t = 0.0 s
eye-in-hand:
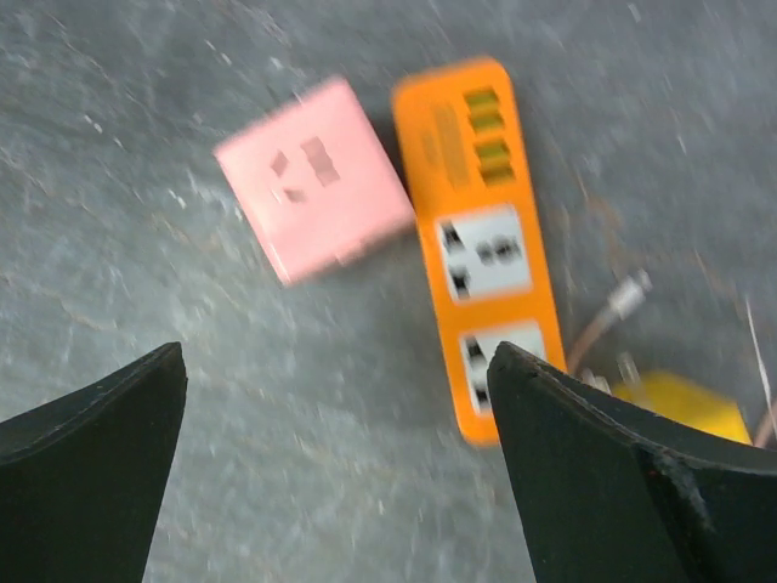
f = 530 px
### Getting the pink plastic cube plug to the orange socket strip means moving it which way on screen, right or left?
right

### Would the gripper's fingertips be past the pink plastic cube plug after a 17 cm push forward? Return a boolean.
true

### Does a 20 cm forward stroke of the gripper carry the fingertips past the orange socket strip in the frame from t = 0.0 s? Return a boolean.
true

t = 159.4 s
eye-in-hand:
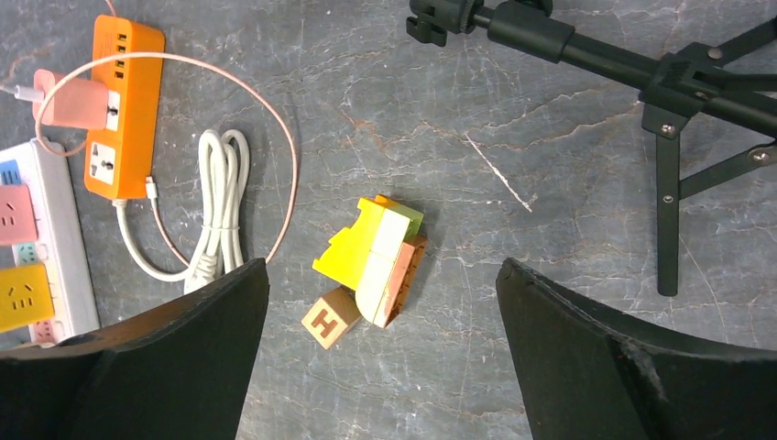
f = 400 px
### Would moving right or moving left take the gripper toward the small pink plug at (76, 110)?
left

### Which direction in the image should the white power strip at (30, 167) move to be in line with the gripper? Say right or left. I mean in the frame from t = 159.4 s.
right

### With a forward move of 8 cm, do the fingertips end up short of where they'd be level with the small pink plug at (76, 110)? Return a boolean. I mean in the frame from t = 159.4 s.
true

